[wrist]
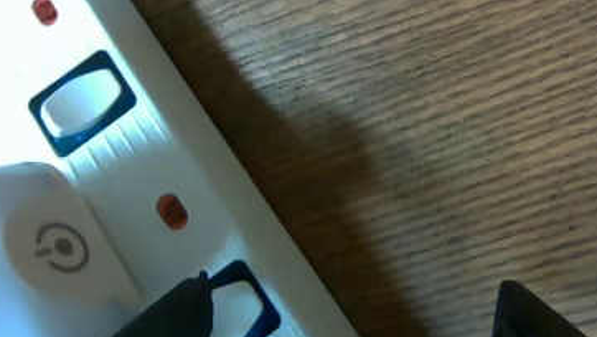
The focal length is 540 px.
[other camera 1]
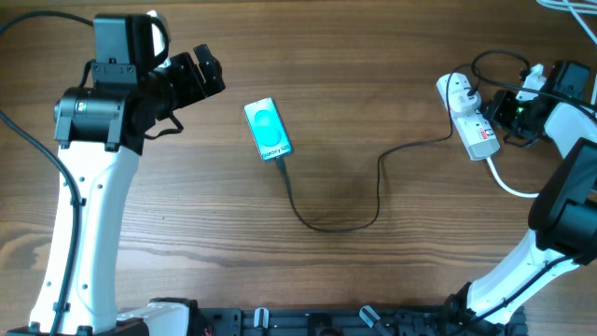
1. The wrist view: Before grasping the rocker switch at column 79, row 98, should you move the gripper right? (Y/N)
N
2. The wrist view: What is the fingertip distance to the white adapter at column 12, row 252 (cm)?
5.7 centimeters
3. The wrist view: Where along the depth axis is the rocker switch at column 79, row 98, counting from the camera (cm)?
11.5 centimeters
